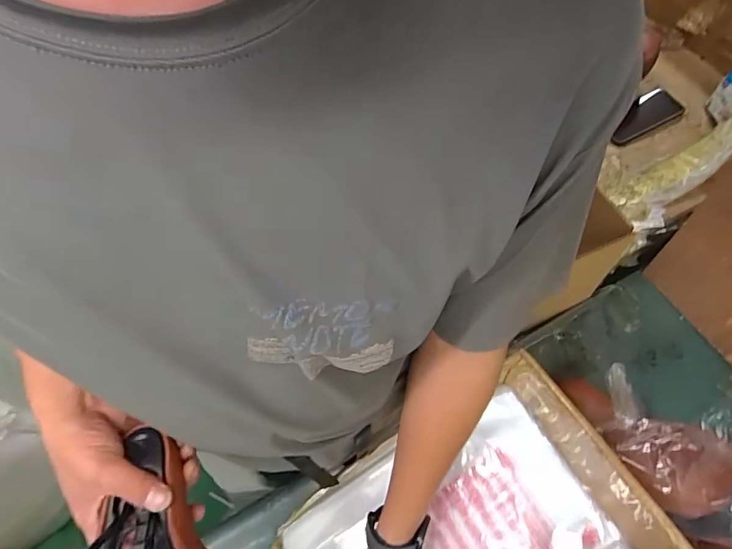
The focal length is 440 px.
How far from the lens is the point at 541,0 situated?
0.591 feet

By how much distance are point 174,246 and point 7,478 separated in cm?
131.6

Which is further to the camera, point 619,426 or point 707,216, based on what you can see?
point 707,216

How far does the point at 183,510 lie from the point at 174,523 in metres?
0.015

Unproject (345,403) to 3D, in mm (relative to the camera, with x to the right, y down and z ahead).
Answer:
(-14, 103, 357)

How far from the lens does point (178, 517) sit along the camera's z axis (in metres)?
0.404

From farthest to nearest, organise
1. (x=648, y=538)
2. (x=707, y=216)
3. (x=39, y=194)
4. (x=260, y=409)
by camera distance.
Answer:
1. (x=707, y=216)
2. (x=648, y=538)
3. (x=260, y=409)
4. (x=39, y=194)

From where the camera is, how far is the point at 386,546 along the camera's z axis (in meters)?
0.491

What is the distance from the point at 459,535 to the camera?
61.5 cm

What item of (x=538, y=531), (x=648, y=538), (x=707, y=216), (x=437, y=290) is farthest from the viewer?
(x=707, y=216)

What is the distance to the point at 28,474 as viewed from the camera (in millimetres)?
1183

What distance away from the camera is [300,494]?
0.703 m

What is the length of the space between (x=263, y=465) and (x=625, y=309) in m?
0.658

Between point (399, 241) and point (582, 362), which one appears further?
point (582, 362)

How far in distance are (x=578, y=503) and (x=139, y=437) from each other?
1.826 ft

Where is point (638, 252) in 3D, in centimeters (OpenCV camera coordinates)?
(50.9, -4.0, 78.0)

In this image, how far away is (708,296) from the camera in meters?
0.649

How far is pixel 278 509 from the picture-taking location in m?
0.698

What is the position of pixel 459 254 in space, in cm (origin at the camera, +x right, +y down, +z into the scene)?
(5.1, -1.1, 23.4)

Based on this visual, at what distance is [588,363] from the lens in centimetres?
72.8

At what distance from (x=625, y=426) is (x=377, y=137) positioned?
20.40 inches

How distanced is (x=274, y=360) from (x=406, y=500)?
0.920ft

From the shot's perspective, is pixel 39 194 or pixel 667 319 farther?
pixel 667 319
